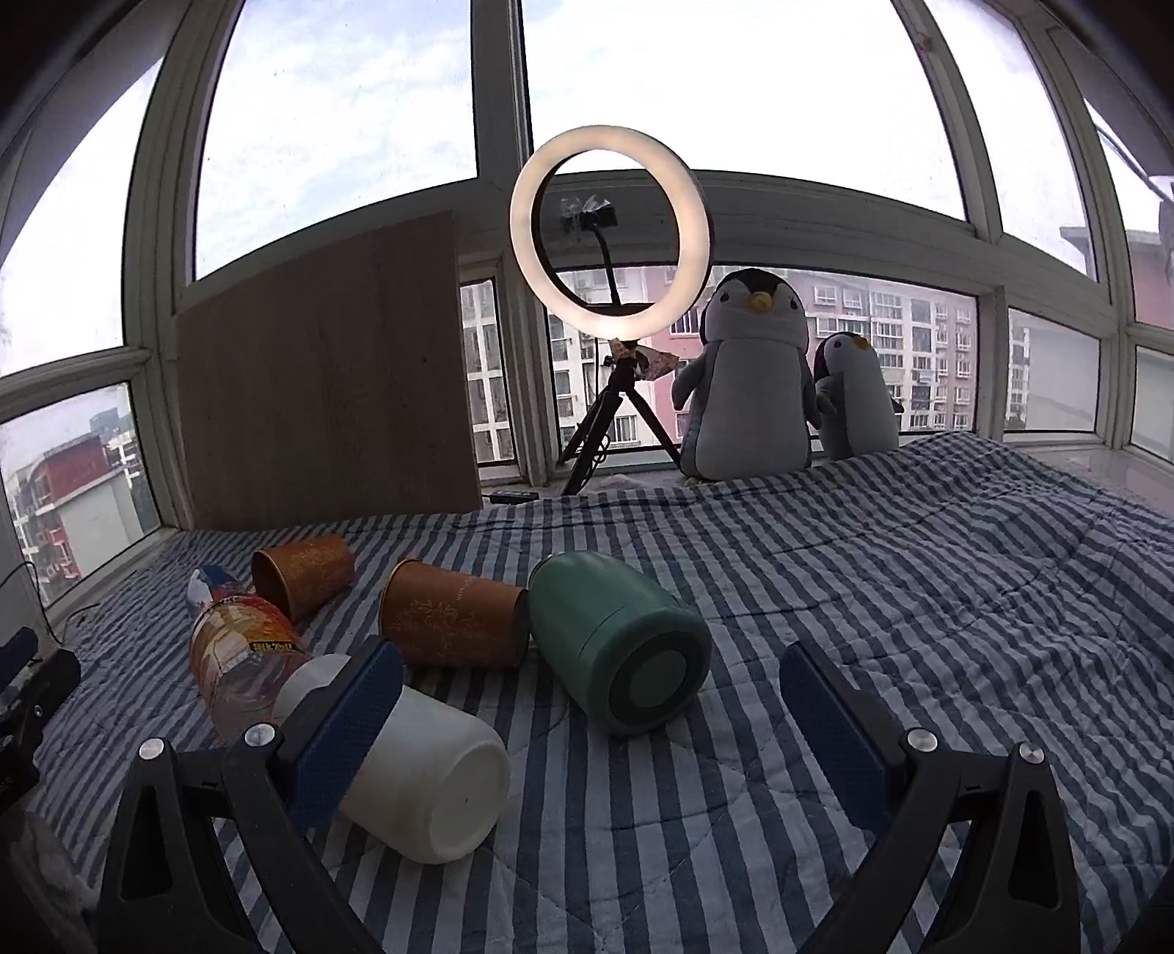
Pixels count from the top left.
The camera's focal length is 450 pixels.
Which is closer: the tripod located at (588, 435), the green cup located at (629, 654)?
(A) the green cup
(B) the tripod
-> A
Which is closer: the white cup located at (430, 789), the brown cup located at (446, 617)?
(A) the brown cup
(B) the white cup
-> B
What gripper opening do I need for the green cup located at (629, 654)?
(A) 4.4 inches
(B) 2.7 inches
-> B
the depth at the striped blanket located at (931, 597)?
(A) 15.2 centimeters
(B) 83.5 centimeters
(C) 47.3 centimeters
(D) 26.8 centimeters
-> D
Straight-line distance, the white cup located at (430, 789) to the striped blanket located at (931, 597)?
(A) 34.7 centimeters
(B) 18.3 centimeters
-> A
